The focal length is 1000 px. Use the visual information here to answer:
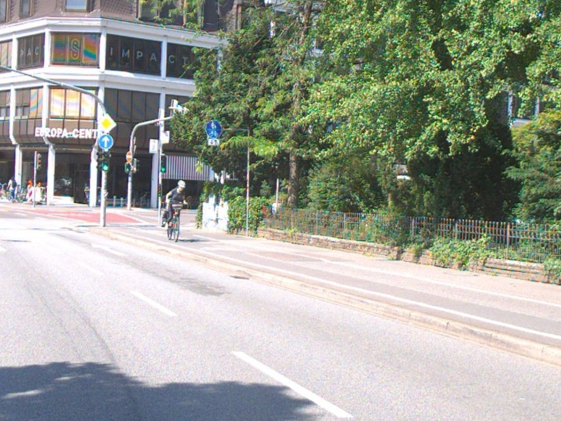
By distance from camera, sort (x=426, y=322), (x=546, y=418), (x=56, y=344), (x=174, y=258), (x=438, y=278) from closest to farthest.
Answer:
(x=546, y=418) → (x=56, y=344) → (x=426, y=322) → (x=438, y=278) → (x=174, y=258)

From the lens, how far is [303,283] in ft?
56.6

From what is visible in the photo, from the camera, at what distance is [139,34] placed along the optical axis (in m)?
64.5

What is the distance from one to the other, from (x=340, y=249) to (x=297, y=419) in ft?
66.9

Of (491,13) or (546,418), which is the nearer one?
(546,418)

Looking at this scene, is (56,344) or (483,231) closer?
(56,344)

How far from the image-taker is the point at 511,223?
2307 cm

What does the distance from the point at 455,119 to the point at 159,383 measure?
1358 cm

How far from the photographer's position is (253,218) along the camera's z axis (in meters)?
34.1

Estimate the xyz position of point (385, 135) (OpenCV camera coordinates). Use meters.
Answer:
(2.34, -1.60, 22.46)

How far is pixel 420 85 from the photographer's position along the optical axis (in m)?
21.2

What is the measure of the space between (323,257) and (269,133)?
1201cm

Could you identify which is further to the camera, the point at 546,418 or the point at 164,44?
the point at 164,44

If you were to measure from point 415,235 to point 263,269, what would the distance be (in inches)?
211

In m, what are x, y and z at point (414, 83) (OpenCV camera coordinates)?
(2.81, -2.55, 21.12)

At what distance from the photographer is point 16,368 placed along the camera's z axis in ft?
28.0

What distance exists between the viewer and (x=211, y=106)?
3866 cm

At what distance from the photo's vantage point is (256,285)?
17829 mm

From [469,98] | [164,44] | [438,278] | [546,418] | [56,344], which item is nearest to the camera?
[546,418]

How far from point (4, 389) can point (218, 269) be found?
45.8 feet

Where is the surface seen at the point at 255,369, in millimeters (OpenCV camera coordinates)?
(-228, 1349, 8906)

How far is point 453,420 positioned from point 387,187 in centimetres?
1809

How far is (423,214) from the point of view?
924 inches
